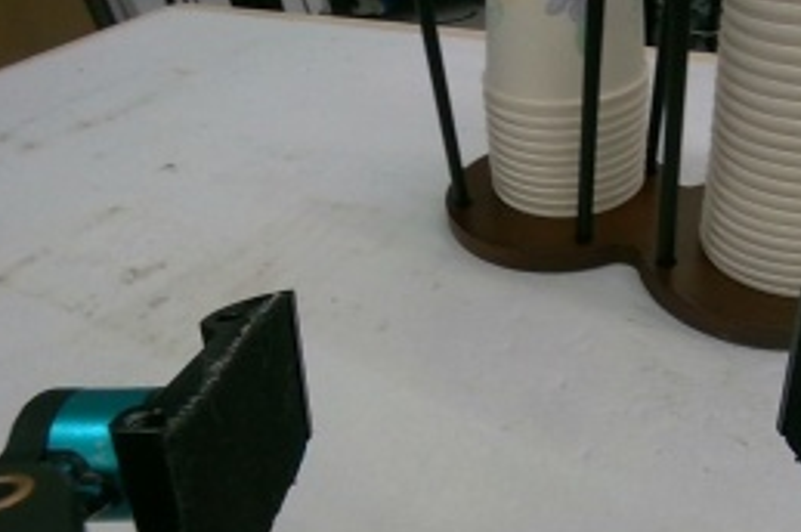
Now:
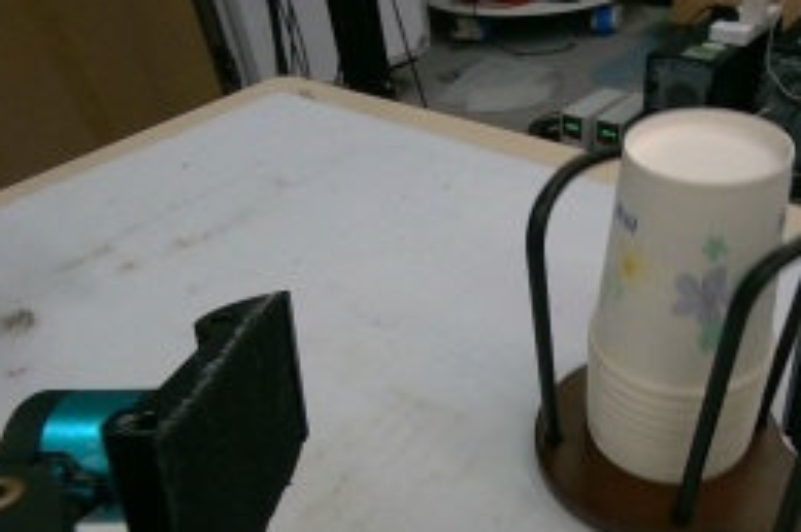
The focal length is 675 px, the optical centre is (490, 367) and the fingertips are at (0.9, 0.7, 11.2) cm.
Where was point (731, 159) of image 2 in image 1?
out of view
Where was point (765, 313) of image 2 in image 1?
[627, 10]
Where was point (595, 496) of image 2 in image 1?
[505, 234]
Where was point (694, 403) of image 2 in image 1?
[575, 116]
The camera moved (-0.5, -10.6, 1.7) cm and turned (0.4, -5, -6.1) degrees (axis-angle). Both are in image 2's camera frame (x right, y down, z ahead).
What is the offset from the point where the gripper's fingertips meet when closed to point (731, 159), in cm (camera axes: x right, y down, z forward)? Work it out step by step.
Same point in image 1: out of view, so can't triangulate
Estimated depth ≈ 21.2 cm
Right of the camera = (x - centre x) · depth / focal length = (731 - 490) · 21.2 / 675 = 7.6 cm
Down from the camera = (y - centre y) · depth / focal length = (159 - 367) · 21.2 / 675 = -6.5 cm
From the fingertips = (right, down, depth) - fingertips = (7.6, -6.5, 21.2) - (0.9, 0.7, 11.2) = (6.7, -7.2, 10.0) cm
Is that point where the fingertips would close? no
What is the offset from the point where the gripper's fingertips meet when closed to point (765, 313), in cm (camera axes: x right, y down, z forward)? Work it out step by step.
Same point in image 1: (627, 10)
Lens distortion: small
Without the rotation = (627, 10) rotated by (-0.4, 5, 6.1) degrees = (727, 27)
Shift in y = 27 - 313 = -286 px
Pixels from centre = 27 - 367 = -340 px
Depth = (focal length · move down - pixels from centre · move ahead) / shift = (675 · (-10.6) - (-340) · 1.7) / (-286) = (-7155 - (-578)) / (-286) = -6577 / (-286) = 23.0 cm
Right of the camera = (x - centre x) · depth / focal length = (765 - 490) · 23.0 / 675 = 9.4 cm
Down from the camera = (y - centre y) · depth / focal length = (313 - 367) · 23.0 / 675 = -1.8 cm
From the fingertips = (right, down, depth) - fingertips = (9.4, -1.8, 23.0) - (0.9, 0.7, 11.2) = (8.5, -2.5, 11.8) cm
Is that point where the fingertips would close? no
